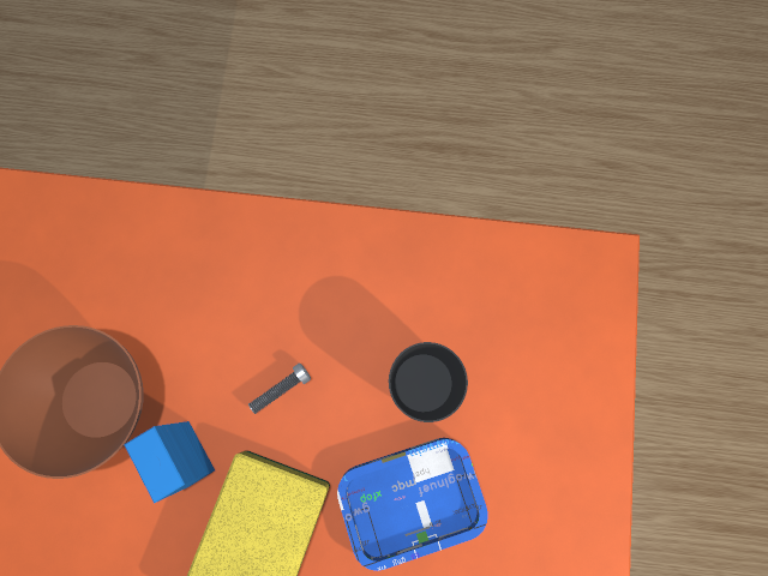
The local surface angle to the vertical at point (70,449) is 30°.
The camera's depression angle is 79°.
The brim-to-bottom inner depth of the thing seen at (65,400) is 4 cm.
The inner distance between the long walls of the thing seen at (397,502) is 6 cm.
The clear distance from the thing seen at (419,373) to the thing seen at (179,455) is 14 cm.
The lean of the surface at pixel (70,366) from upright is 32°.
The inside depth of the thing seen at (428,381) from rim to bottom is 5 cm.
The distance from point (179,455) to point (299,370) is 10 cm.
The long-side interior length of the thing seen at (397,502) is 9 cm.
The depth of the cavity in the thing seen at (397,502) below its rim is 1 cm.
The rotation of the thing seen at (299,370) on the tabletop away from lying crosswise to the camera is 36°.
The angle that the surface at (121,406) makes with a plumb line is 90°.
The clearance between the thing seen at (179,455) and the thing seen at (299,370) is 5 cm.
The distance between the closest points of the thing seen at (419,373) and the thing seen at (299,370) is 6 cm.
